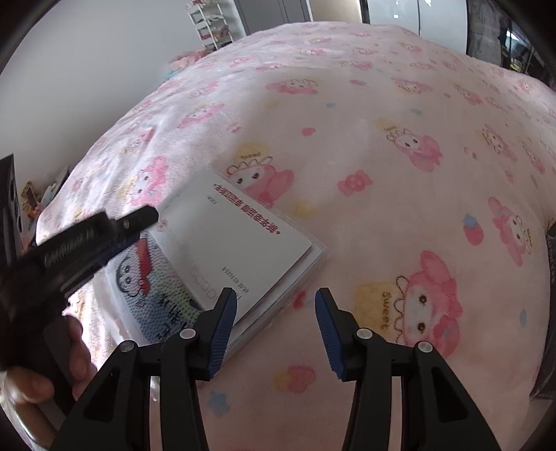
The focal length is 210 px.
Measured from the camera, the spot at pixel column 250, row 141 is 23.7 cm away.
distance from the spot at pixel column 366, row 331 to the pink blanket seen at column 400, row 114 is roughly 29.6 cm
In terms of distance to the camera, between the pink blanket seen at column 400, row 114 and the spot at pixel column 398, row 310 the larger belongs to the pink blanket seen at column 400, row 114.
The photo places the white booklet seen at column 236, row 239 at a depth of 16.7 cm.
